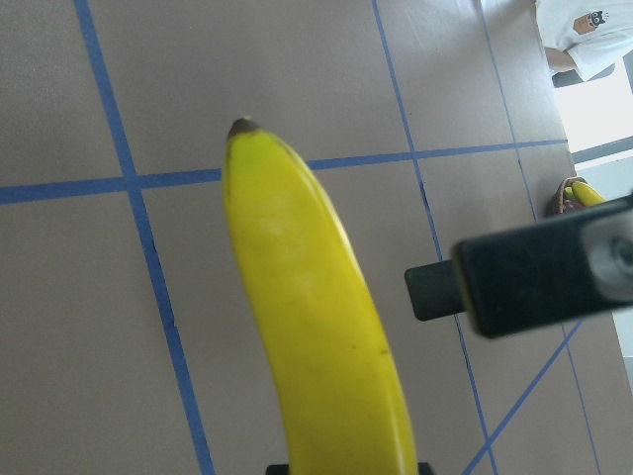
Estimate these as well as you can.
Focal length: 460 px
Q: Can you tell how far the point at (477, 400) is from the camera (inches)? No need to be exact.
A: 22 inches.
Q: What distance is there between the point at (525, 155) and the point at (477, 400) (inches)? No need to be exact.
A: 18 inches.
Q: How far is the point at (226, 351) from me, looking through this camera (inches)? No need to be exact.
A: 13 inches.
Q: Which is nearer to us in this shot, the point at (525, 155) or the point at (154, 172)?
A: The point at (154, 172).
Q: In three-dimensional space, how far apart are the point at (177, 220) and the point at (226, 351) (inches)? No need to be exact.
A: 4 inches.
